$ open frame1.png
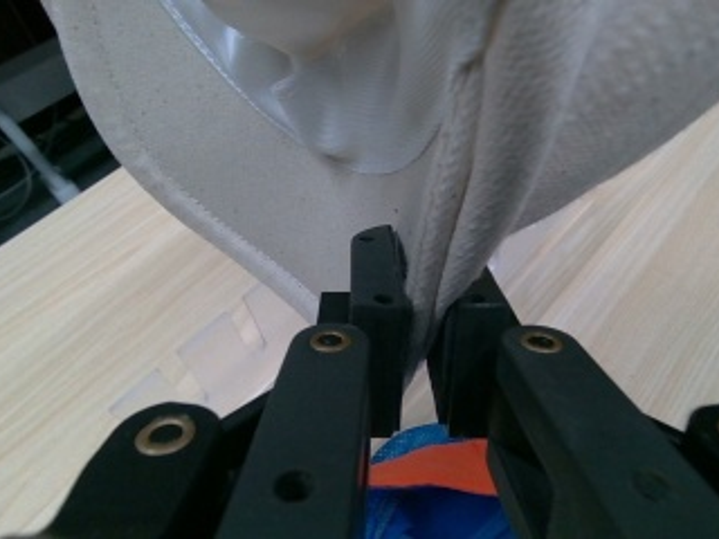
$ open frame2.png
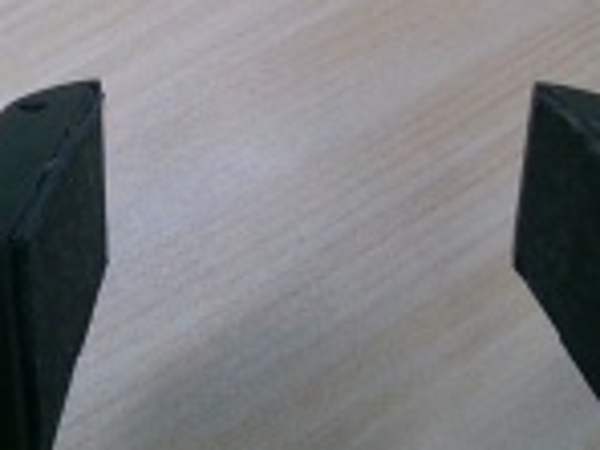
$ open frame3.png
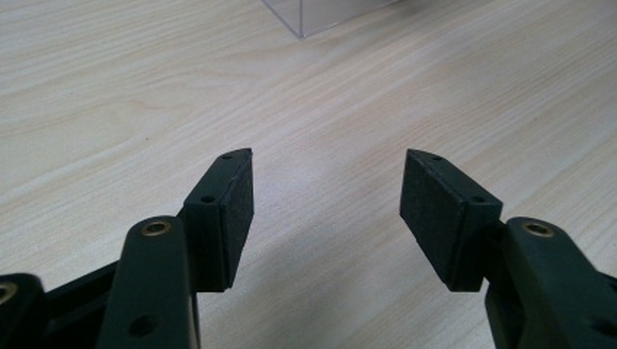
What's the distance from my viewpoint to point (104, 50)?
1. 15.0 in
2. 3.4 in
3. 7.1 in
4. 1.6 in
3.
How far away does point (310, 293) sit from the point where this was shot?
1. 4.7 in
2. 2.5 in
1.
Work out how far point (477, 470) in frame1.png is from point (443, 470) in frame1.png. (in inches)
0.5 in.
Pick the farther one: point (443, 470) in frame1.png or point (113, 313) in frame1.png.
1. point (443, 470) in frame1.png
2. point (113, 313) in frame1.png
2.
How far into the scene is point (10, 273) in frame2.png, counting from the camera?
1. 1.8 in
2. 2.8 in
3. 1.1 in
2.
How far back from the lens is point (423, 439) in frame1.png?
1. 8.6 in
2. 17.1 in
1.
